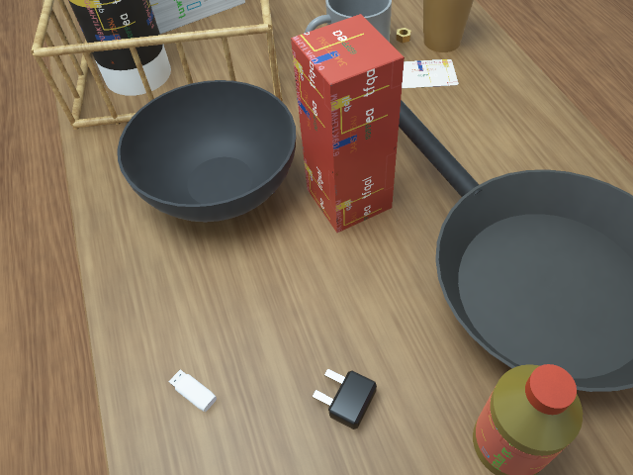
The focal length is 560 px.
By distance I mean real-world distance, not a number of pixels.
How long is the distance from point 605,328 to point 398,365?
19.9 cm

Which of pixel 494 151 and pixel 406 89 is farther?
pixel 406 89

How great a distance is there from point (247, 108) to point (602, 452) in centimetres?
50.2

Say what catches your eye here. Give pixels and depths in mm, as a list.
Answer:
- box (348, 118): 480 mm
- plug (193, 391): 501 mm
- pan (564, 272): 554 mm

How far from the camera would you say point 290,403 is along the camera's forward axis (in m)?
0.499

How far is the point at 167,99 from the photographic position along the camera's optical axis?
0.645m

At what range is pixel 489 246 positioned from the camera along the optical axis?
22.73 inches

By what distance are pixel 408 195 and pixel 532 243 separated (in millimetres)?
142

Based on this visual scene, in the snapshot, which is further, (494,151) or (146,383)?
(494,151)

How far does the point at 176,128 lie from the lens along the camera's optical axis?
0.664m

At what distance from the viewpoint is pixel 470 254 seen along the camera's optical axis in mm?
573

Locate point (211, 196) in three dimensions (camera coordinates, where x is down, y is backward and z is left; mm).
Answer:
(-46, -638, 118)

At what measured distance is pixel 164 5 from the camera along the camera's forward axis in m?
0.801

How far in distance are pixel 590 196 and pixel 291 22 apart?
1.623ft

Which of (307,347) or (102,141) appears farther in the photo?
(102,141)

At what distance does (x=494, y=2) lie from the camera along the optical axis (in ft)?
6.386

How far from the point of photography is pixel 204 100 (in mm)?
663

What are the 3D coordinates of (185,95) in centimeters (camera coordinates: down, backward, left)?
(-16.2, -65.3, 14.9)
